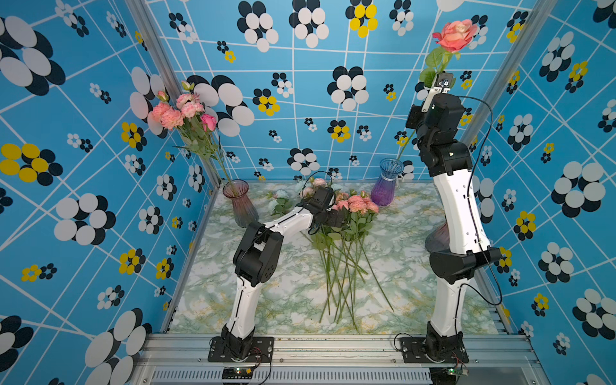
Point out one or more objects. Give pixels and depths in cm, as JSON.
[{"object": "pink grey ribbed glass vase", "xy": [246, 216], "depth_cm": 99.2}, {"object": "large pink carnation stem", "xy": [167, 116], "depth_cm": 74.5}, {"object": "magenta pink rose stem", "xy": [208, 121], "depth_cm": 79.8}, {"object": "aluminium front frame rail", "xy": [177, 359], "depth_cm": 74.6}, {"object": "purple blue ribbed glass vase", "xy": [383, 190], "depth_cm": 119.1}]
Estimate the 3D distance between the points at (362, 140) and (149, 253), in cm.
93.8
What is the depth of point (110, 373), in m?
0.642
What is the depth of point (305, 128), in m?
1.035
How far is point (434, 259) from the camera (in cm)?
57.6
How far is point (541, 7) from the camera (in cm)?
68.8
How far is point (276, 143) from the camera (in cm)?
109.6
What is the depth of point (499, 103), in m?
0.887
